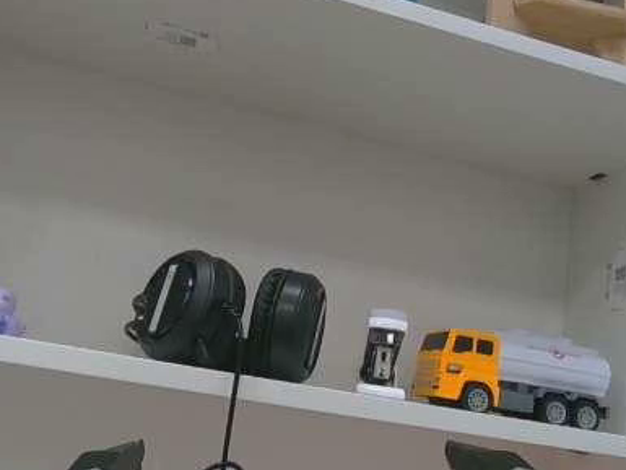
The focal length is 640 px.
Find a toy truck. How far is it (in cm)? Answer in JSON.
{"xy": [550, 379], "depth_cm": 65.0}
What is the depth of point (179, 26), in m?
0.614
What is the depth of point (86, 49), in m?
0.681
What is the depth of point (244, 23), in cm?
59.2
